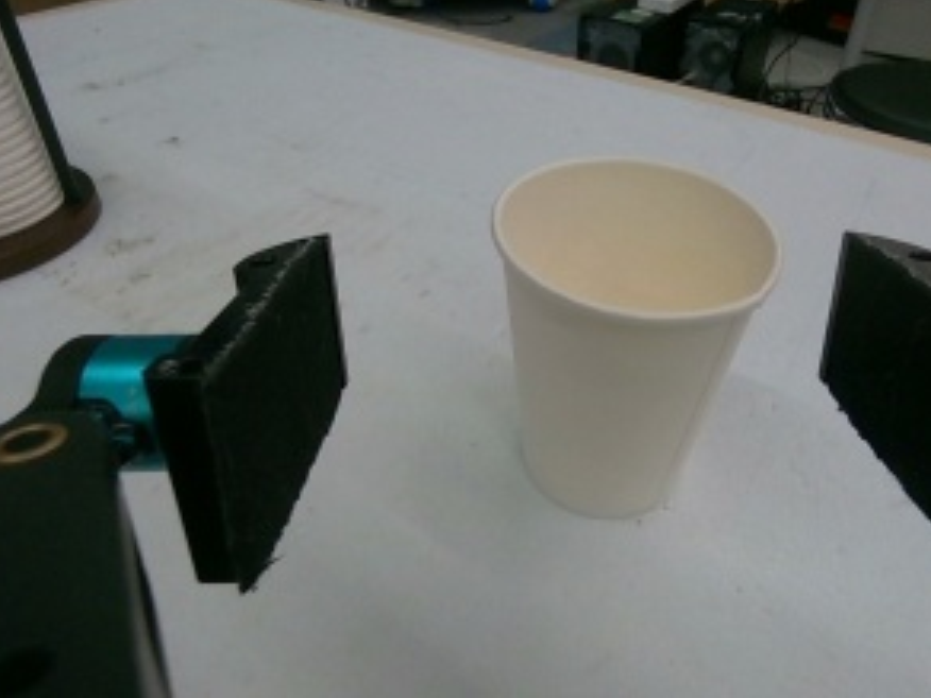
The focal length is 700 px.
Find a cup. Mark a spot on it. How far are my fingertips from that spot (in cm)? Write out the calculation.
Where the fingertips would meet: pixel (583, 355), depth ≈ 11.2 cm
Cup: pixel (639, 250), depth ≈ 20.9 cm
Ahead = object depth - fingertip depth = 20.9 - 11.2 = 9.7 cm
Right of the fingertips ≈ 2.4 cm
Down from the fingertips ≈ -2.6 cm
Total distance = sqrt(ahead^2 + right^2 + down^2) = sqrt(9.7^2 + 2.4^2 + (-2.6)^2) = 10.3 cm
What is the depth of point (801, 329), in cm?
28.8
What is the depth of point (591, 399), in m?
0.17
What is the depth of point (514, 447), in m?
0.23
